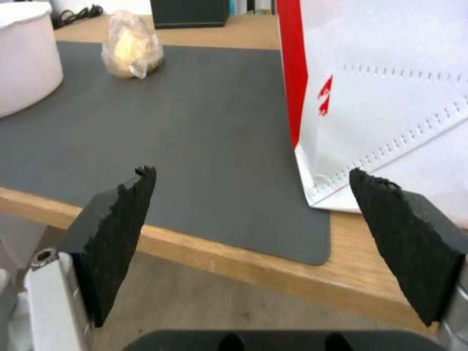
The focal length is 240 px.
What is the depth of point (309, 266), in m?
0.194
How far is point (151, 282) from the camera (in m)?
1.059
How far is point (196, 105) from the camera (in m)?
0.370
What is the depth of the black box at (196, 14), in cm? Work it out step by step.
Actual span: about 21.0 cm
Endpoints: (152, 14), (228, 14)
Span in the image = 228 - 152 = 76 px
Distance from the camera = focal length * actual span / span in the image = 240 * 21.0 / 76 = 66.3 cm
